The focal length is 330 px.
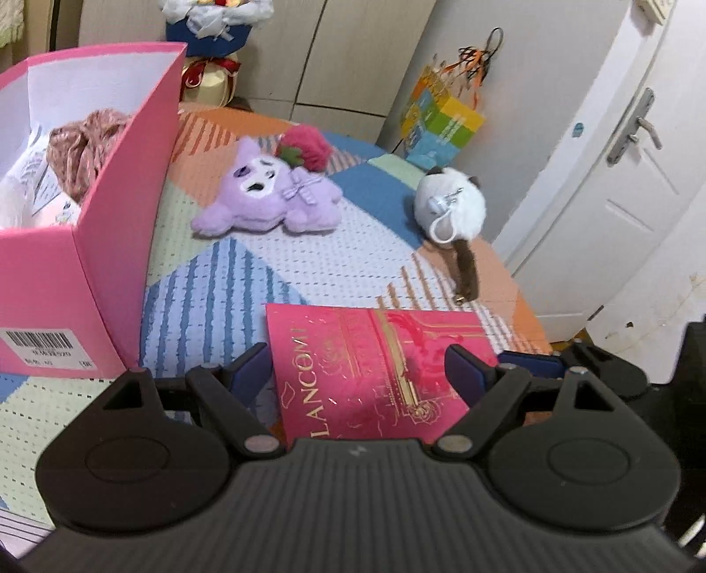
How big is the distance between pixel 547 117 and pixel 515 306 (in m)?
0.486

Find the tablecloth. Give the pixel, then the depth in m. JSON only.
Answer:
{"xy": [309, 259], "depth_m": 0.255}

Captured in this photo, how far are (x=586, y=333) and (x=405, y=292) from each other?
1.544 meters

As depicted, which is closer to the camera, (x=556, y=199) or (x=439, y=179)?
(x=439, y=179)

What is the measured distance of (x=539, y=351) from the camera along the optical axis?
0.906ft

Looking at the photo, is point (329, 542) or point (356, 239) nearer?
point (329, 542)

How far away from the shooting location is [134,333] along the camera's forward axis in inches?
5.83

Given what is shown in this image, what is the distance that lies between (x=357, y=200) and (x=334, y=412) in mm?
234

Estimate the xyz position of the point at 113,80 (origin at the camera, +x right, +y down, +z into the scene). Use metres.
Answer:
(-0.250, -0.198, 0.226)

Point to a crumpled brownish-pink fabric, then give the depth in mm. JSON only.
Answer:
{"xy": [86, 149], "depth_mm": 166}

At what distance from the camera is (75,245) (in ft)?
0.237

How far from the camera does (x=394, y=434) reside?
161 mm

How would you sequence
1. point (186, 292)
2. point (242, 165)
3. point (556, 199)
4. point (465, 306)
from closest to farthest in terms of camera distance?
point (186, 292) → point (242, 165) → point (465, 306) → point (556, 199)

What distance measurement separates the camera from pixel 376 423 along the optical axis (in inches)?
6.35

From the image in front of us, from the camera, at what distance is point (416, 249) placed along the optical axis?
315 mm

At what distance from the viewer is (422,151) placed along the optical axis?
0.749 m

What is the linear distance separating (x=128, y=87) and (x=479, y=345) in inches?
16.28

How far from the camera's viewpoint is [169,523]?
0.112 feet

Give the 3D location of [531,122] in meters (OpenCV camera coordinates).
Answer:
(0.378, -0.322, 0.583)
